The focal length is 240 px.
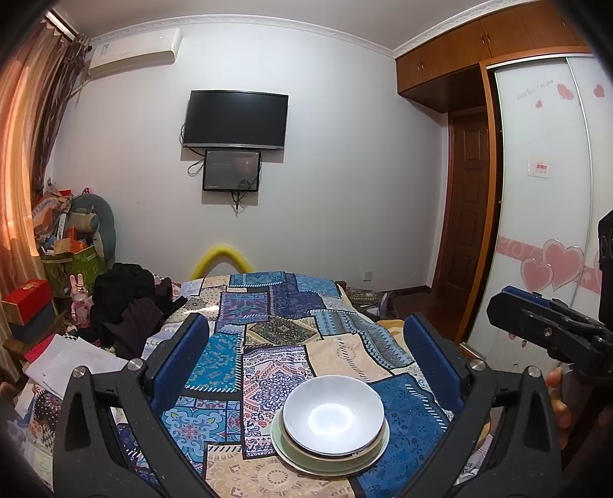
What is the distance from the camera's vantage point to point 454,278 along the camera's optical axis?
2.02 meters

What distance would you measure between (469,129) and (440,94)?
0.47 m

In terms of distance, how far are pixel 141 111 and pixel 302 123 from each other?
4.186 feet

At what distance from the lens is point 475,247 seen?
1.78m

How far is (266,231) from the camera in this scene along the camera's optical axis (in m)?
1.75

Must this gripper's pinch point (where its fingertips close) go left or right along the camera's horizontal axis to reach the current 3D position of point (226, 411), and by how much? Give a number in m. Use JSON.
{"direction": "left", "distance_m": 0.156}

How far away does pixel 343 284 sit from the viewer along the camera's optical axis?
4.288 feet

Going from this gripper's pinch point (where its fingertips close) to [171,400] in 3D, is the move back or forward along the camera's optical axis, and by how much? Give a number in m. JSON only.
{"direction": "back", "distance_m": 0.064}

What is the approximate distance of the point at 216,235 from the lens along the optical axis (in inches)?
64.46

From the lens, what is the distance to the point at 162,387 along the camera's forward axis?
6.4 centimetres

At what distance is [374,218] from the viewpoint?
6.624 ft

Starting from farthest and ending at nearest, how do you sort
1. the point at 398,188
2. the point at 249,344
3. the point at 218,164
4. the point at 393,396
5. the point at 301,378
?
the point at 398,188 → the point at 218,164 → the point at 249,344 → the point at 301,378 → the point at 393,396

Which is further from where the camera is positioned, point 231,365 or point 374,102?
point 374,102

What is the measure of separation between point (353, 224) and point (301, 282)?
1.07 m

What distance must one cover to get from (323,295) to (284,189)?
1.00 meters

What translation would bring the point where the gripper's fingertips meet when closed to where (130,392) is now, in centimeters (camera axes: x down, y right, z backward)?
(1.4, -5.9, 8.0)

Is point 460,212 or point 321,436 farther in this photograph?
point 460,212

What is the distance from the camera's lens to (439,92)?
1.53 metres

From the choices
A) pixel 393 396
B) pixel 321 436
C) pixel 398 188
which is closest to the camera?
pixel 321 436

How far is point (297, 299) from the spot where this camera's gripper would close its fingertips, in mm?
803

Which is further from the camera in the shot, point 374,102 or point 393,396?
point 374,102

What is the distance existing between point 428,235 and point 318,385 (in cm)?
235.2

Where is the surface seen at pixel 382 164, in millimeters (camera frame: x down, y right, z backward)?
(-731, 666, -1922)

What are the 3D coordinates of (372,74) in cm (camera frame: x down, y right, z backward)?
(-159.2, 59.9, -168.5)

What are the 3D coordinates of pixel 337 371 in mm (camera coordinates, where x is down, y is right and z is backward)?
(295, 73, -502)

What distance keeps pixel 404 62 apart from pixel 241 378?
259.4 centimetres

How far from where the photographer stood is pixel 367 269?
6.981 feet
